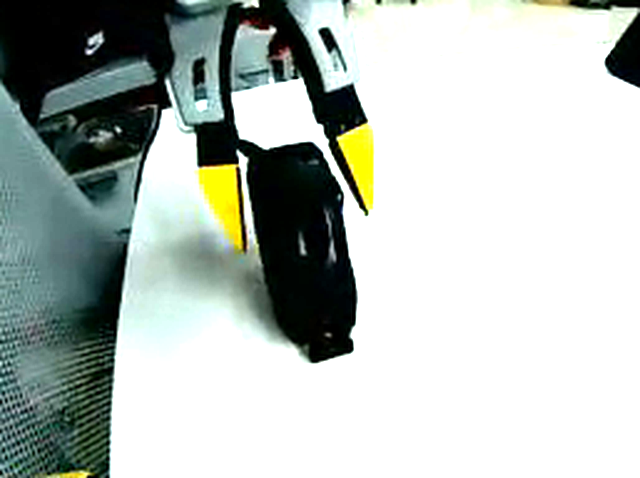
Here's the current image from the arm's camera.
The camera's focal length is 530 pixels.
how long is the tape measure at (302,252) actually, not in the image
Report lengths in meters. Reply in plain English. Probably 0.108 meters.
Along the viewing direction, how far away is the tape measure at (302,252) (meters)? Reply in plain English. I'd estimate 0.247 meters.
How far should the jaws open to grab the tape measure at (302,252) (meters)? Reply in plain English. 0.043 meters or so.
